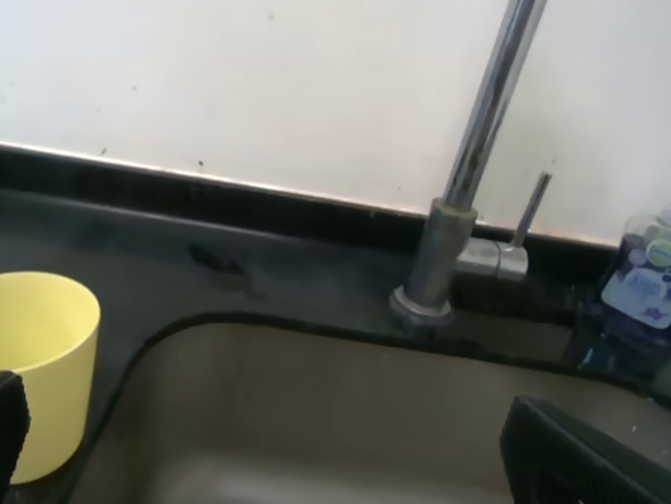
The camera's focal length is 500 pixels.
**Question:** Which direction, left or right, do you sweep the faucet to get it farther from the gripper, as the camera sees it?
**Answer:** Right.

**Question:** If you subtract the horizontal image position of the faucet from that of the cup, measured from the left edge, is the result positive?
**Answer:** No.

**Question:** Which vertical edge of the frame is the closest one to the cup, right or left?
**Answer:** Left.

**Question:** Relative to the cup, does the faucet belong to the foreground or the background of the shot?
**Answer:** The background.

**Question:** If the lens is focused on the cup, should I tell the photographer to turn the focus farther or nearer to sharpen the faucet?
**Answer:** Farther.

